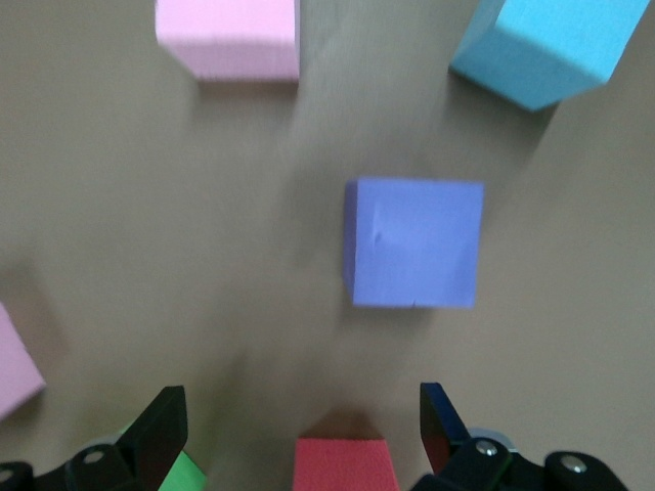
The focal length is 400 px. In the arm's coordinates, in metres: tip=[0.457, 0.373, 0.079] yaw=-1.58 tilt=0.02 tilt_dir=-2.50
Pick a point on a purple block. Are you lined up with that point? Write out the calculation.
Purple block: pixel (412, 230)
Spot straight below the gripper: (309, 323)
Error right in the image ≈ 0.051 m
Error up in the image ≈ 0.063 m
Image right, in the arm's axes = (cos(yaw), sin(yaw)) = (cos(-1.58), sin(-1.58)) = (-0.009, -1.000)
Image up, in the arm's axes = (-sin(yaw), cos(yaw)) = (1.000, -0.009)
Move = error right × image right + error up × image up = 0.051 × (-0.009, -1.000) + 0.063 × (1.000, -0.009) = (0.063, -0.052) m
Target = tip + move = (0.457, 0.373) + (0.063, -0.052) = (0.520, 0.321) m
Distance to move = √(0.063² + (-0.052)²) = 0.082 m
Lined up (within 0.02 m)? 0.082 ≥ 0.02, so no
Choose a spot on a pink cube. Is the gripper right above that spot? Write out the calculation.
Pink cube: pixel (226, 40)
Spot straight below the gripper: (309, 323)
Error right in the image ≈ -0.032 m
Error up in the image ≈ 0.150 m
Image right, in the arm's axes = (cos(yaw), sin(yaw)) = (cos(-1.58), sin(-1.58)) = (-0.009, -1.000)
Image up, in the arm's axes = (-sin(yaw), cos(yaw)) = (1.000, -0.009)
Move = error right × image right + error up × image up = -0.032 × (-0.009, -1.000) + 0.150 × (1.000, -0.009) = (0.150, 0.031) m
Target = tip + move = (0.457, 0.373) + (0.150, 0.031) = (0.607, 0.404) m
Distance to move = √(0.150² + 0.031²) = 0.153 m
Lined up (within 0.02 m)? 0.153 ≥ 0.02, so no
